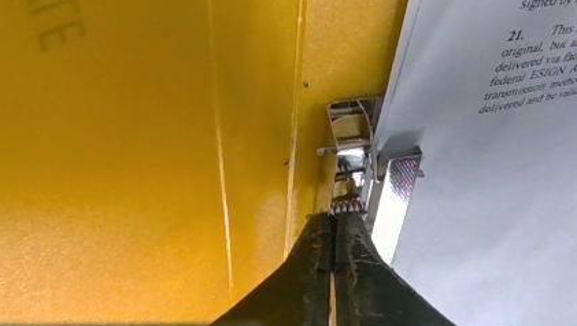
(1) Please determine how far apart the point at x=550, y=60 and the point at x=443, y=151 are. Measure in cm. Leave out the unit.
Solution: 3.4
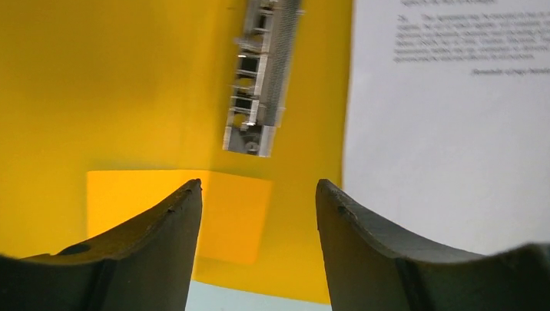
(2) Please determine how far apart the point at x=510, y=66 and the point at x=131, y=306 are. Measure in cm. Leave out the unit.
Solution: 26.2
